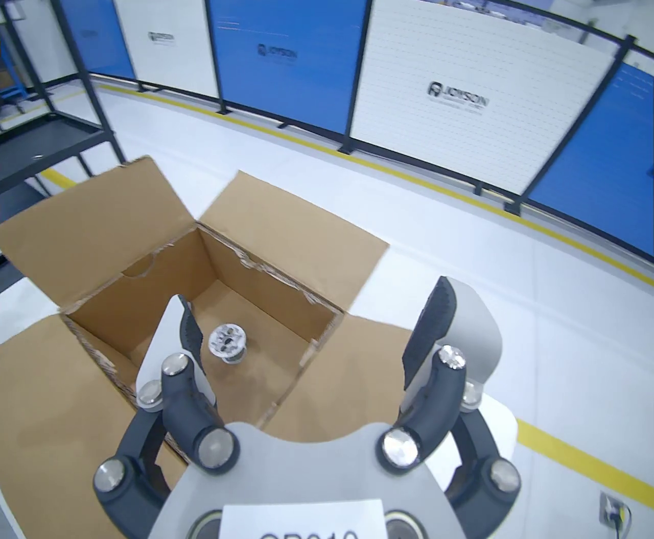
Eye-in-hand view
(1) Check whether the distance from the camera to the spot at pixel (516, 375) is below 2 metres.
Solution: Yes
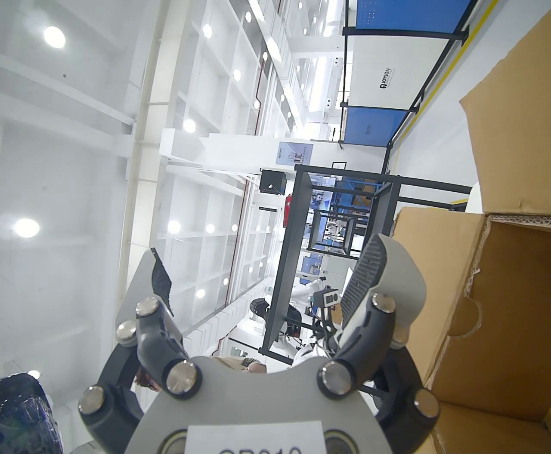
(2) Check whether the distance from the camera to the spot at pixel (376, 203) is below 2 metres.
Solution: Yes
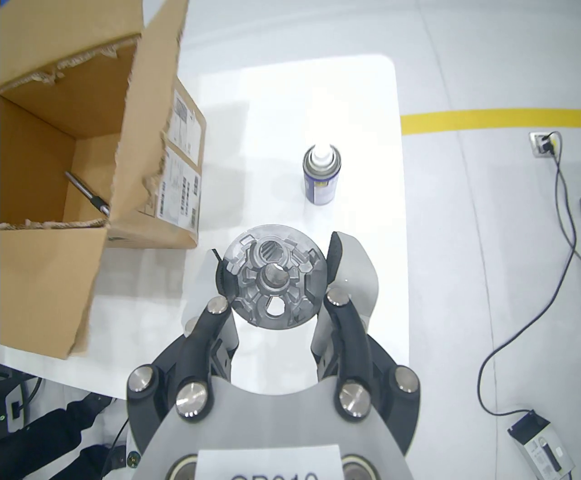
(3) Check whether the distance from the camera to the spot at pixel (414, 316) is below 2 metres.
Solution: Yes
